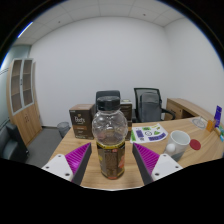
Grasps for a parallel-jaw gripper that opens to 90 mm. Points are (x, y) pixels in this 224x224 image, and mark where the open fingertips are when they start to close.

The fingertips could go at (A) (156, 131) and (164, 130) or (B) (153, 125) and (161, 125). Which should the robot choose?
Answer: A

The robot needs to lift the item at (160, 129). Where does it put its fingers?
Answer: [[155, 130], [165, 129]]

